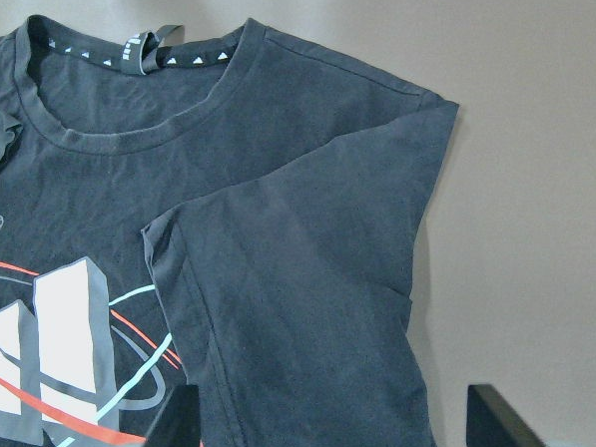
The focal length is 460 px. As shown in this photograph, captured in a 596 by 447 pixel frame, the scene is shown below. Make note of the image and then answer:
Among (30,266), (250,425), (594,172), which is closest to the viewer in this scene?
(250,425)

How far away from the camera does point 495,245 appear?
26.5cm

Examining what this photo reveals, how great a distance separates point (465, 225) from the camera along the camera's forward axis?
0.892 feet

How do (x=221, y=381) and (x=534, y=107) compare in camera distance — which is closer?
(x=221, y=381)

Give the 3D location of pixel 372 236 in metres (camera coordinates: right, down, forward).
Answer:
(0.043, 0.008, 0.266)

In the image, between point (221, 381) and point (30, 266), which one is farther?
point (30, 266)

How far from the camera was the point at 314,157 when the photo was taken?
0.292m

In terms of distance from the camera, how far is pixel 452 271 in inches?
10.41

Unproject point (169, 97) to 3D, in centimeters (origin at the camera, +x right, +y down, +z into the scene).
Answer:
(-9.4, -9.2, 33.7)

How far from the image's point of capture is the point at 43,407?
0.881 ft

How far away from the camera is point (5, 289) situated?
0.983 feet

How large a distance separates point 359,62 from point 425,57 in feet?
0.146

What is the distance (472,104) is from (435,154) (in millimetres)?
47

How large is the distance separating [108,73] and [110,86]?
0.013 m

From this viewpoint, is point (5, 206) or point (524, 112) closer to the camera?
point (524, 112)

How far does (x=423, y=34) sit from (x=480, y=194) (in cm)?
12.5

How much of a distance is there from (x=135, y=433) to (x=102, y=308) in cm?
7.6

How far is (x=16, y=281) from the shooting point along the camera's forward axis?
0.986ft

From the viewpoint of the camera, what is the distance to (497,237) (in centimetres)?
26.7

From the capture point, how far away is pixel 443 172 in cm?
28.5

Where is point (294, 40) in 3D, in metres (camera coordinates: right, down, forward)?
(-0.003, -0.131, 0.330)

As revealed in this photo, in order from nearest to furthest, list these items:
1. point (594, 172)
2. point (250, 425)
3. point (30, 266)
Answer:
1. point (250, 425)
2. point (594, 172)
3. point (30, 266)
